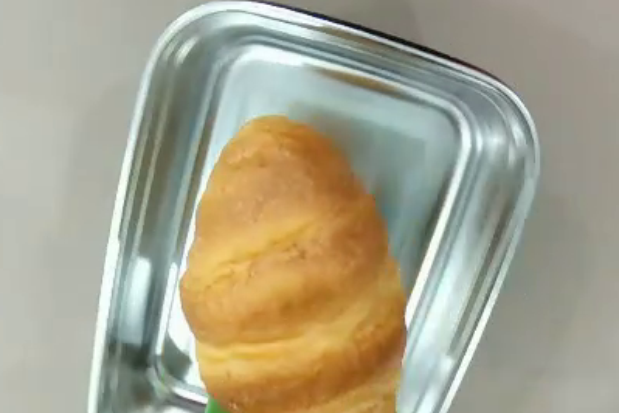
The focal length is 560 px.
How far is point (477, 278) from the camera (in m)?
0.19
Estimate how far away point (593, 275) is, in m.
0.23
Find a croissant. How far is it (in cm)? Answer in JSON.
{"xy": [292, 297], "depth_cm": 10.3}
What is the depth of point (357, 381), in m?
0.11
